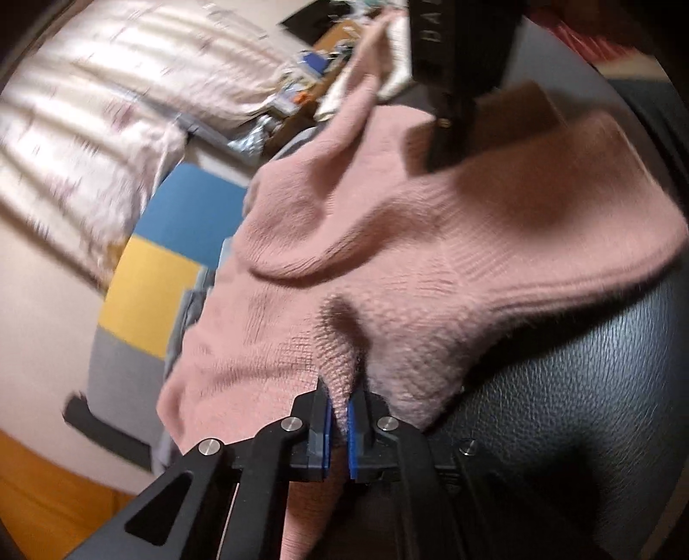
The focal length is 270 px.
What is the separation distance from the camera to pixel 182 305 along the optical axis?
0.743 meters

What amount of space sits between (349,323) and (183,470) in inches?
3.34

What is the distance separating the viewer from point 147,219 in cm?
79.7

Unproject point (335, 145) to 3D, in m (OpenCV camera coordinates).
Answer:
(-0.004, -0.149, 0.226)

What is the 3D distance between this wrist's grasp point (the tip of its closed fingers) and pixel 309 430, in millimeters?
52

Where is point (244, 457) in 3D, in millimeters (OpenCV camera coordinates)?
(-29, 48, 67)

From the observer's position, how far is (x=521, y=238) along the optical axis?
0.278 feet

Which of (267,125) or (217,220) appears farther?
(267,125)

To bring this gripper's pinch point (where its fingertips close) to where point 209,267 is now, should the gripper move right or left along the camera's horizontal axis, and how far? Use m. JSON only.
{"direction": "left", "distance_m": 0.468}

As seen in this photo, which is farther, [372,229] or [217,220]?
[217,220]

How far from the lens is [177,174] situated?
2.819 ft

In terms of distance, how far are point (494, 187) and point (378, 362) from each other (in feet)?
0.314

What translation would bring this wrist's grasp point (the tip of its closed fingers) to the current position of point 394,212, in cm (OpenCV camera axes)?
(2.9, -8.0, 0.0)

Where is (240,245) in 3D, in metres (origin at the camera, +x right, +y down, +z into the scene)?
(-0.089, -0.050, 0.227)

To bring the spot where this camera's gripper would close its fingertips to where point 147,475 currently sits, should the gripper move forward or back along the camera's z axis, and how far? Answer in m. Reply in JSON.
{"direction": "forward", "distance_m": 0.429}

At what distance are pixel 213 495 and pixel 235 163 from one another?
1.460m

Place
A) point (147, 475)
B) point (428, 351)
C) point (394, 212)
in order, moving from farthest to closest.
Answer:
point (147, 475) → point (394, 212) → point (428, 351)

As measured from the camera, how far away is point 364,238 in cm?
14.7

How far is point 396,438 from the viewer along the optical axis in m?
0.073

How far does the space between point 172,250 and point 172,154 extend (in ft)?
1.657

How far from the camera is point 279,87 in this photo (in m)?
1.045

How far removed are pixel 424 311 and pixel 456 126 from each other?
0.376 ft

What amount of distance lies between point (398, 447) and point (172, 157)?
1331 mm

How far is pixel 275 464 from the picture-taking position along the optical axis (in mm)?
61

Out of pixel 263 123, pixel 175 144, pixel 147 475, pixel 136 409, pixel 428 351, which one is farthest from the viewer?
pixel 263 123

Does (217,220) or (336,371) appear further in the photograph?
(217,220)

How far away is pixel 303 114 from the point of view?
39.79 inches
